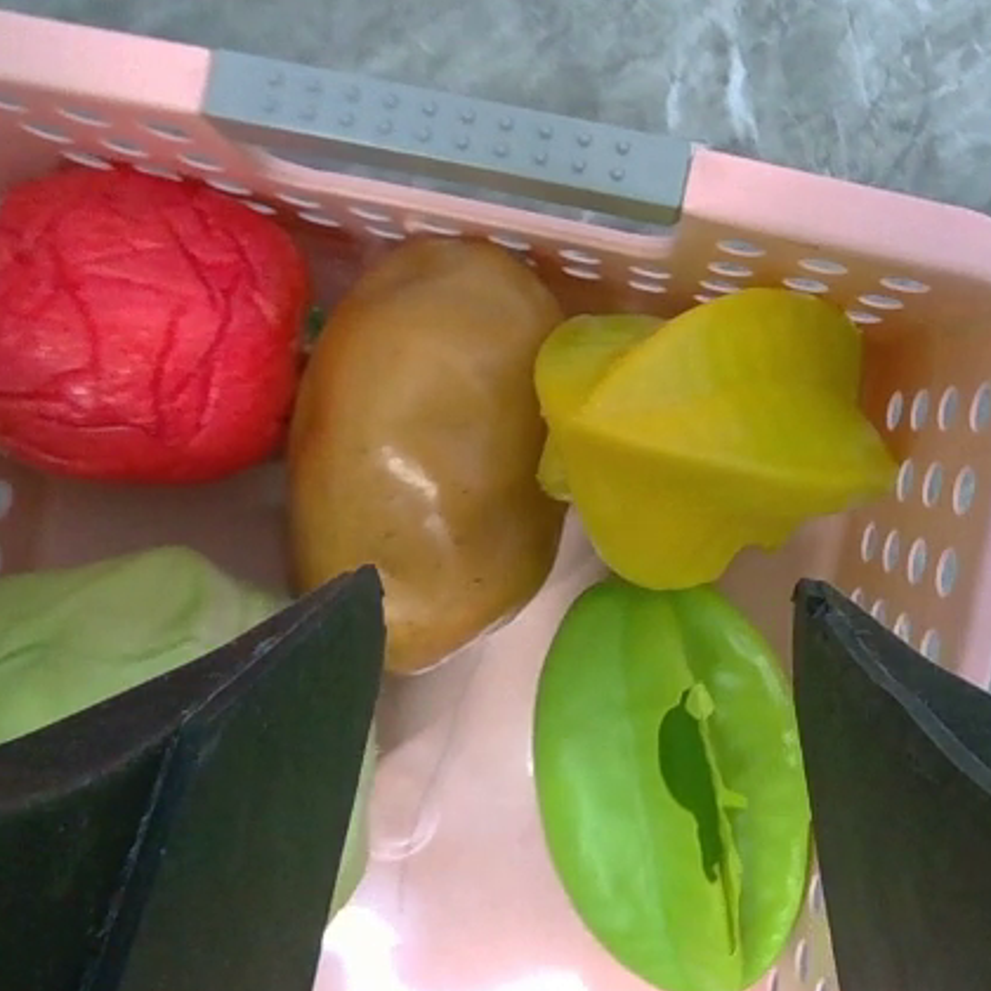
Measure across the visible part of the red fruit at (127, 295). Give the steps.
Actual span ≈ 5.8 cm
Edge pixels: (100, 478), (146, 175)
Span in the image = sqrt((146 - 100)^2 + (478 - 175)^2) = 306 px
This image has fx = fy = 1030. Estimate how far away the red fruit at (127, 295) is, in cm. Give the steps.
Depth = focal length * actual span / span in the image = 1030 * 5.8 / 306 = 19.5 cm
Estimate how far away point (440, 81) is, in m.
0.247
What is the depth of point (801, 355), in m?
0.180
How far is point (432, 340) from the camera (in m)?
0.190
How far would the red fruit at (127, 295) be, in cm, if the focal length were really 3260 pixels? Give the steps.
Depth = focal length * actual span / span in the image = 3260 * 5.8 / 306 = 61.8 cm
